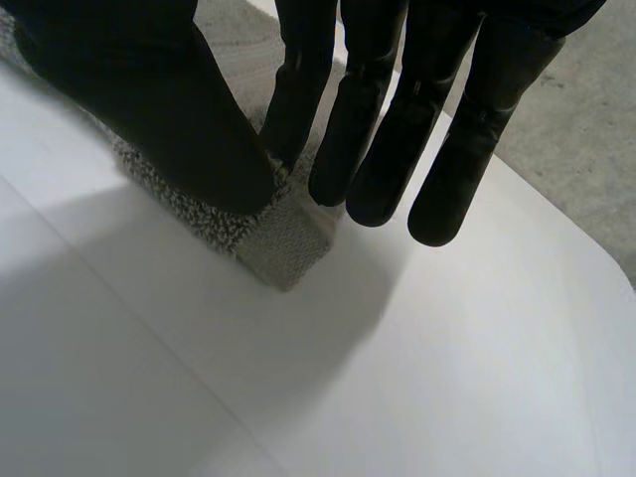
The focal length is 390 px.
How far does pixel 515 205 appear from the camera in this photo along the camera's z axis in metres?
0.407

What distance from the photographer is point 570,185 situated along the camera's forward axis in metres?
0.513

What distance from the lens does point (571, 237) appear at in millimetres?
455

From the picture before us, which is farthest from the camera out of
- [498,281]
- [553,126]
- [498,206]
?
[553,126]

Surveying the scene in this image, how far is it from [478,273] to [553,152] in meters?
0.383

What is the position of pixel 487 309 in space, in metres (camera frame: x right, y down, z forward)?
(0.091, 0.039, 0.205)

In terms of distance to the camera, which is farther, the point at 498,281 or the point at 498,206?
the point at 498,206

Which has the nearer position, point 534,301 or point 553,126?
point 534,301

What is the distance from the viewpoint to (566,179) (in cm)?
51.3

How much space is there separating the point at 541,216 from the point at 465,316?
30.7 cm

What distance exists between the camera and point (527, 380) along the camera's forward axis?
18.6 centimetres

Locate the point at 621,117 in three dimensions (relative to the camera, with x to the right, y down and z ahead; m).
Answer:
(0.369, -0.141, 0.466)

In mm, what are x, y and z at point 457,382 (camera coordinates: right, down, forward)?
(59, 60, 160)

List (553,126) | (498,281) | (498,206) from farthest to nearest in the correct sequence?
1. (553,126)
2. (498,206)
3. (498,281)

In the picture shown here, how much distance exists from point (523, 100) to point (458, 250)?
0.377 meters

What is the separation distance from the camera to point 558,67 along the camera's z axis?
0.475 metres

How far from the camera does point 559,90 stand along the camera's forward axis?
0.483m

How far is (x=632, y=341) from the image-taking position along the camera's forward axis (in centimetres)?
31.2

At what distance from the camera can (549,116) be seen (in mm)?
497

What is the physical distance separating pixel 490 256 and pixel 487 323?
0.225 feet

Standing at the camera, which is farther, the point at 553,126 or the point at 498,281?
the point at 553,126
